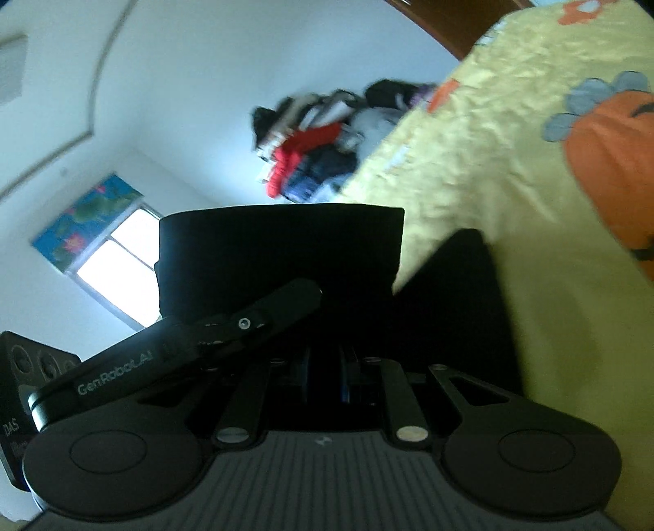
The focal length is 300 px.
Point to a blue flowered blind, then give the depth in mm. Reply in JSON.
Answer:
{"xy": [82, 221], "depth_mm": 2195}

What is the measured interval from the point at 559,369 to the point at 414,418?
7.0 cm

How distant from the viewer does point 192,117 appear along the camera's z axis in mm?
2516

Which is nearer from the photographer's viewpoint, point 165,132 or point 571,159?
point 571,159

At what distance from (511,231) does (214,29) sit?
2906 mm

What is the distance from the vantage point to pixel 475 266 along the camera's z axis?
0.162 meters

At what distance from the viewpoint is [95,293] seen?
2.048 m

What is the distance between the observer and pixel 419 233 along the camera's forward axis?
0.833 ft

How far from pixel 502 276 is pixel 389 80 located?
2.321 meters

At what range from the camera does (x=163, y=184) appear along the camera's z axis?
2.929m

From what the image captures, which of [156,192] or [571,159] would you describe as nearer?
[571,159]

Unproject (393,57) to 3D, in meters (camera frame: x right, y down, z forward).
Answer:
(0.517, -1.638, 1.826)

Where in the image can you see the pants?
(282, 253)

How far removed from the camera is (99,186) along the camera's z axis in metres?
2.450

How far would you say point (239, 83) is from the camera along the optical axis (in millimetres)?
2217

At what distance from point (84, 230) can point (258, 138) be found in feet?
6.117

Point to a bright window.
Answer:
[119,266]

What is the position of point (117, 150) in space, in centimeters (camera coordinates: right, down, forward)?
(-235.4, -141.4, 266.3)

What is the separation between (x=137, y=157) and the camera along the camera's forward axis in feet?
9.367

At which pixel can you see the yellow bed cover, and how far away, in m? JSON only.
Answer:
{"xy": [511, 163], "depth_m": 0.175}

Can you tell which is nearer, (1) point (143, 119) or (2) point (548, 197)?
(2) point (548, 197)
